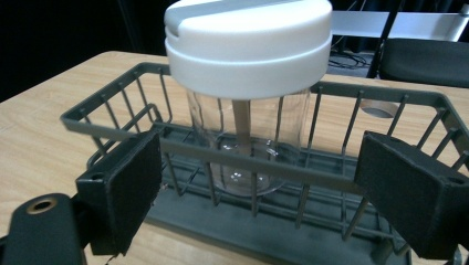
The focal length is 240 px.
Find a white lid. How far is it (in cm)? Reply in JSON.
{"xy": [248, 46], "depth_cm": 9.1}
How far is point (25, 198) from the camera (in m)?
0.232
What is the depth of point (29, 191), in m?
0.239
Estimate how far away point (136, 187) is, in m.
0.075
